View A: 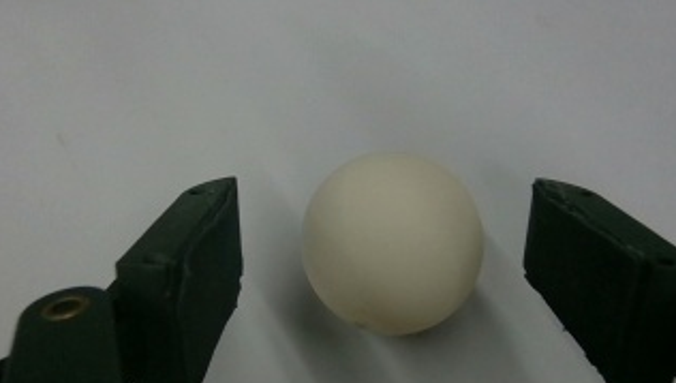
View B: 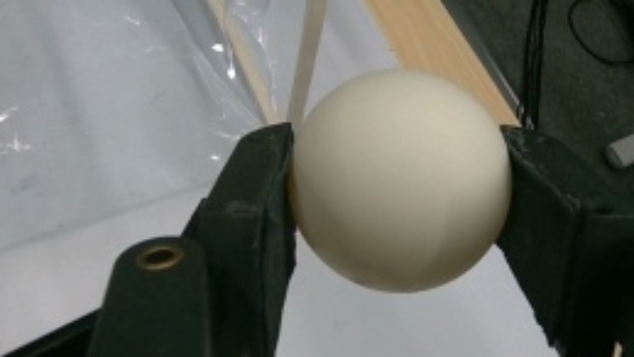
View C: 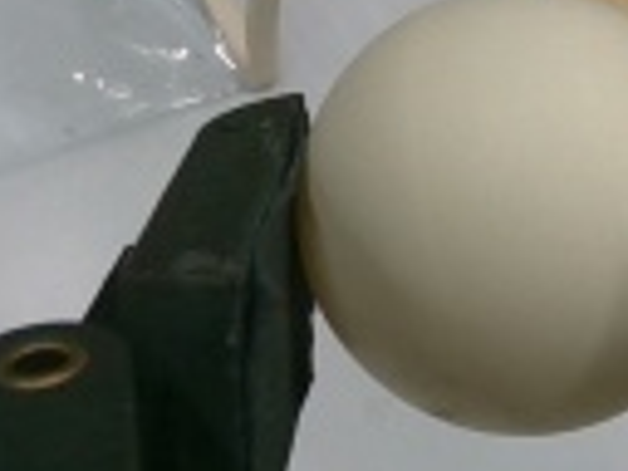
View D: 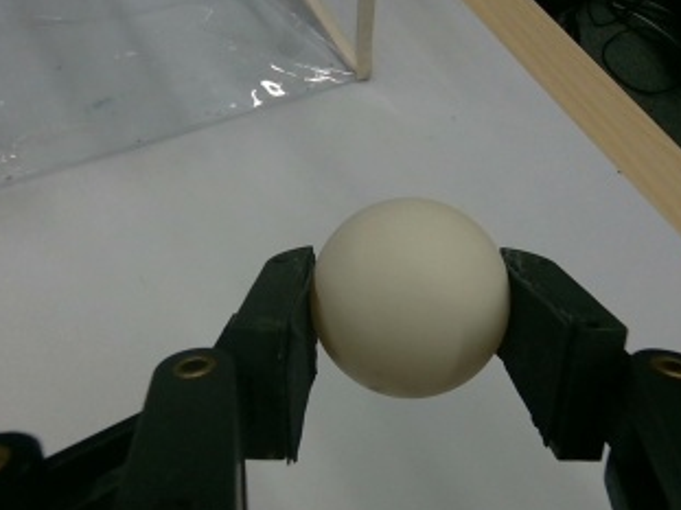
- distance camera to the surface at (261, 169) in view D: 10.7 in
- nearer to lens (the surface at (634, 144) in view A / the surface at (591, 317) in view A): the surface at (591, 317) in view A
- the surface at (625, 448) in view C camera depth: 13.5 in
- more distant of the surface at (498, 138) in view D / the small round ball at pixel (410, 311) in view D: the surface at (498, 138) in view D
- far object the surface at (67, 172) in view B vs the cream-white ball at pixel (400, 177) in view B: the surface at (67, 172) in view B
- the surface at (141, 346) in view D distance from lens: 8.6 in
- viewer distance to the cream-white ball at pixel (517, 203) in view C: 3.3 in
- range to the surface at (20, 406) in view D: 7.9 in
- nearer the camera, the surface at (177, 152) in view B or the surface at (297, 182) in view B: the surface at (297, 182) in view B
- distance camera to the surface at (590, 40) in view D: 56.2 in
